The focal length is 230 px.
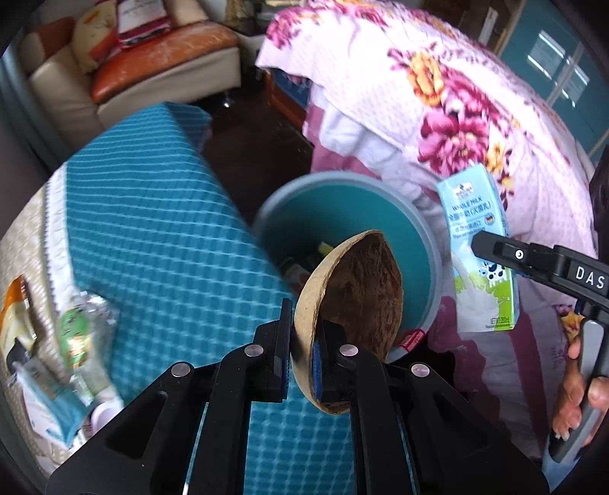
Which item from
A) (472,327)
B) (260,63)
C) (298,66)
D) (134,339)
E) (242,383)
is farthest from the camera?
(260,63)

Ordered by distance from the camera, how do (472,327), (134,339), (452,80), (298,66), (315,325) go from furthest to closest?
(298,66), (452,80), (134,339), (472,327), (315,325)

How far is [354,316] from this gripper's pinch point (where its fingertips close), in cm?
4.1

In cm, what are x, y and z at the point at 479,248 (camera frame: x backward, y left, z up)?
(-12.2, -12.1, 0.0)

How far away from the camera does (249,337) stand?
16.0 centimetres

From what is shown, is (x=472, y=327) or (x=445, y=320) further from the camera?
(x=445, y=320)

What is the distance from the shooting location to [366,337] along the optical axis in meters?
0.144

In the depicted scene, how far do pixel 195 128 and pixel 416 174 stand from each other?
1.240 ft

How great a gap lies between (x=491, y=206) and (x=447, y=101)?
8.68 inches

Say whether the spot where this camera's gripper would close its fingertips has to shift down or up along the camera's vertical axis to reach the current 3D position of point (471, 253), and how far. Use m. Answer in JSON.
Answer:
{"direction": "up", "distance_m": 0.031}

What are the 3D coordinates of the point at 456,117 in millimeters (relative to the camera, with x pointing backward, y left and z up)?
(-235, -224, 184)

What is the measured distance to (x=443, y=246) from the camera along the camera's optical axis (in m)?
0.369

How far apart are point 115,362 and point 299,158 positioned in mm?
924

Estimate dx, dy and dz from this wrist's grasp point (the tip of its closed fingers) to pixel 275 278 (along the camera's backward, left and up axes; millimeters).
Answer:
(-48, 17, 12)

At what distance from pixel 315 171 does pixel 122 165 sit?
41.4 cm

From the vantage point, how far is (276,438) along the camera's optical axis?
0.427ft

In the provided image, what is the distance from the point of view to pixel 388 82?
0.287m

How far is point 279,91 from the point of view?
0.645m

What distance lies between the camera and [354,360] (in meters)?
0.071

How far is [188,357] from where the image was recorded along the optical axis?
14.9 cm

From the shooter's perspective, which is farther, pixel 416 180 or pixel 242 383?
pixel 416 180

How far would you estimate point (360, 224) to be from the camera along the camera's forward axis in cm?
35.5

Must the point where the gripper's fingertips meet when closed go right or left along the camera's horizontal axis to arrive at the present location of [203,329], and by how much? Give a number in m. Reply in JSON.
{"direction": "left", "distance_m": 0.071}

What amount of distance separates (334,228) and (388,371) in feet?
1.050

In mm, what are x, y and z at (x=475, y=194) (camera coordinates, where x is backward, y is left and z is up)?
(-130, -128, 39)

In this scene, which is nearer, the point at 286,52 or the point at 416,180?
the point at 416,180

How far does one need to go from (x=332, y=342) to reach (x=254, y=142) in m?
1.022
